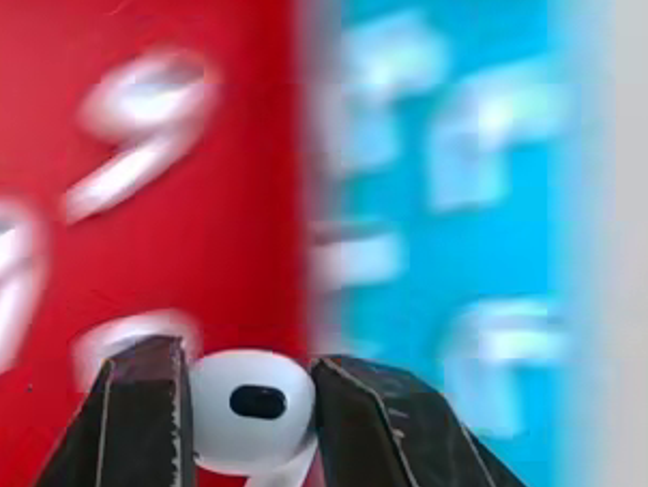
Looking at this photo, is the spot at (533, 37) or the spot at (271, 475) farther from where the picture was taken?
spot at (533, 37)
Looking at this photo, would you say the spot at (325, 378) is nearer to the camera than the spot at (367, 123)? Write 1 for yes and 0 for no.
1
Find the distance between the spot at (475, 391) and the camera. In meters, please.
0.188
Quick one: depth of the spot at (593, 239)? In meters, please.
0.204
The spot at (269, 404) — depth? In meters, please.
0.094
Estimate the distance that separates the spot at (367, 123) and the spot at (533, 37). In meters, please.
0.044
